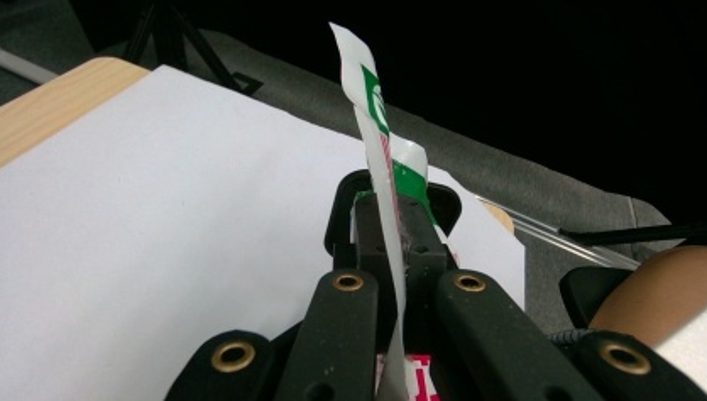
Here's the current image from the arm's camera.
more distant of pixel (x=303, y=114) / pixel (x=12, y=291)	pixel (x=303, y=114)
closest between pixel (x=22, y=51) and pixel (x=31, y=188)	pixel (x=31, y=188)
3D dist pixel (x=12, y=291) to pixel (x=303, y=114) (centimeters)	142.8
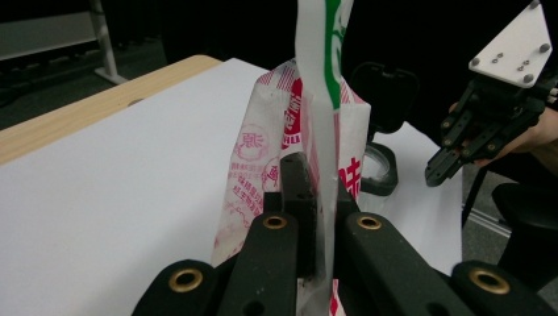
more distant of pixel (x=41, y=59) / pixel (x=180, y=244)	pixel (x=41, y=59)
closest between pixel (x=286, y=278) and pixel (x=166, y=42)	pixel (x=286, y=278)
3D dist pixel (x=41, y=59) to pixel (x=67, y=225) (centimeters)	201.8
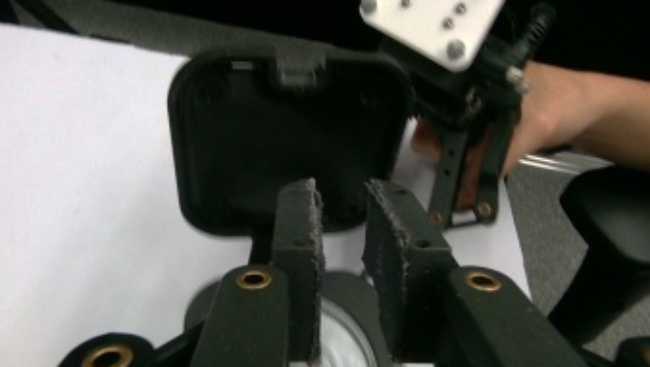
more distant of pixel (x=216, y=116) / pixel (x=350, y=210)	pixel (x=350, y=210)
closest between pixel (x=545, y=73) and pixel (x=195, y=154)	pixel (x=195, y=154)
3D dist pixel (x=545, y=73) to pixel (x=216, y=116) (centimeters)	20.9
